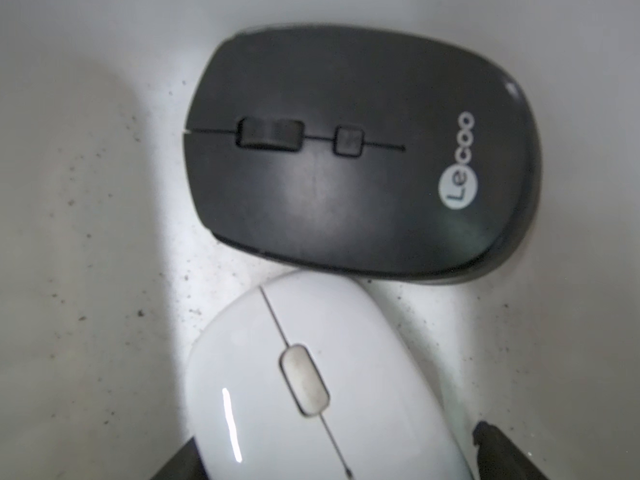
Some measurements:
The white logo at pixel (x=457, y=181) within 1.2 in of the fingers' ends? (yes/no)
No
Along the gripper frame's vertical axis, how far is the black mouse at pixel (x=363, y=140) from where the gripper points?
77 mm up
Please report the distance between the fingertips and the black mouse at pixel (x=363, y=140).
About 79 mm
